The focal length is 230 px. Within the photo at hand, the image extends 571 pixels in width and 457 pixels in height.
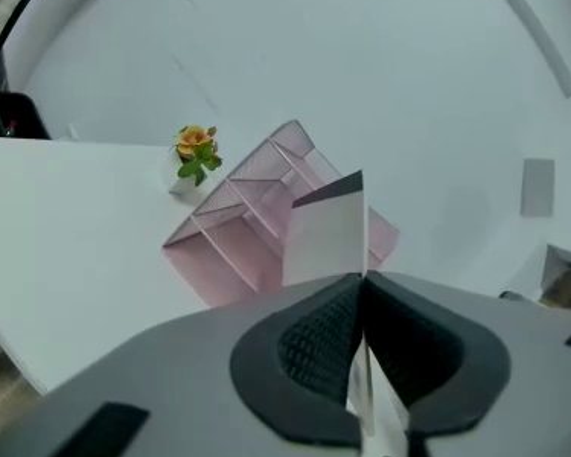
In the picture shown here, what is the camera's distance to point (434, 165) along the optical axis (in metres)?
0.591

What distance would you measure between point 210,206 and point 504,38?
113.0cm

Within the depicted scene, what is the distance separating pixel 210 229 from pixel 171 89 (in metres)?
0.543

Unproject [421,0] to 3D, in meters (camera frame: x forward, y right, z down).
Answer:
(0.427, 0.402, -0.755)

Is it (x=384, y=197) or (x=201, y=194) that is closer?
(x=201, y=194)

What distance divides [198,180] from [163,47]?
531 millimetres

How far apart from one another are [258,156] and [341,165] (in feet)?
1.228

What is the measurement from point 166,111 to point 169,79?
0.100 metres

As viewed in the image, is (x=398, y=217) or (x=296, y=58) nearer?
(x=296, y=58)

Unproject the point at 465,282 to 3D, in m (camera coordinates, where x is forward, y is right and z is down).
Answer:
(0.675, 0.618, 0.235)

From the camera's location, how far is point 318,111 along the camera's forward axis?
0.591 meters

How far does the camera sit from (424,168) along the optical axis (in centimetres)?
59.8

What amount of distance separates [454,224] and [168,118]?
38.64 inches

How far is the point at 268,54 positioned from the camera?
56.1cm

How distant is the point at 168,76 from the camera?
2.025ft

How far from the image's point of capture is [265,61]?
0.569m

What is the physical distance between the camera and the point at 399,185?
62.2 centimetres

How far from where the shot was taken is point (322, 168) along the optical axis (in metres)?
0.588

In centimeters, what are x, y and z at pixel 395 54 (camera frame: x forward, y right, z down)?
(50.6, 30.6, -52.7)

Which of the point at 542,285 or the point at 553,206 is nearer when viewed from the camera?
the point at 553,206

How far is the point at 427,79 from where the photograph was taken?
1.688 ft
